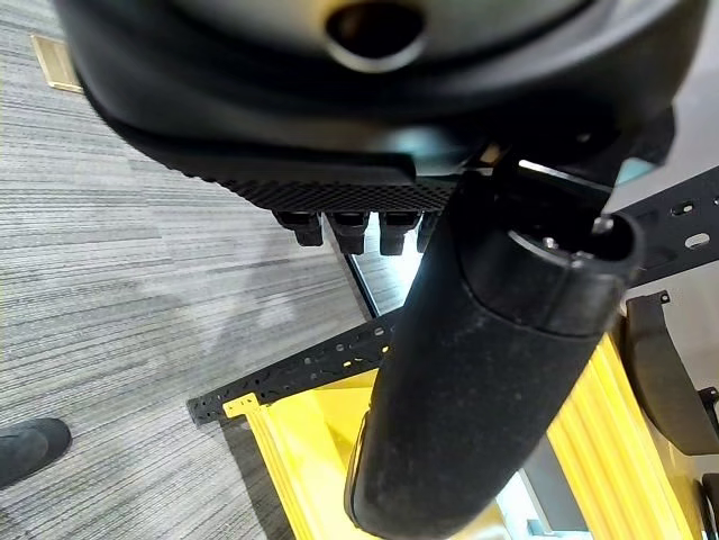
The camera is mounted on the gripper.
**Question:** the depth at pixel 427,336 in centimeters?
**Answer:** 5.9 cm.

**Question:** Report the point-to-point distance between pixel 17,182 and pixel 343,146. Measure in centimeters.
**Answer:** 74.7 cm.

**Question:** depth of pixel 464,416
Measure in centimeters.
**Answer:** 6.1 cm.

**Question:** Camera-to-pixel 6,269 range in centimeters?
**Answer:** 48.4 cm.

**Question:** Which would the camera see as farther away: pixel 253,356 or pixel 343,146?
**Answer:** Pixel 253,356.

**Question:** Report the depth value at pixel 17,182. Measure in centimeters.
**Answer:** 52.7 cm.

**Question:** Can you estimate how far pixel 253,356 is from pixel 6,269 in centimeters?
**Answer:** 39.5 cm.

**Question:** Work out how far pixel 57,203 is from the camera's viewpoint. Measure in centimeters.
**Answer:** 55.6 cm.

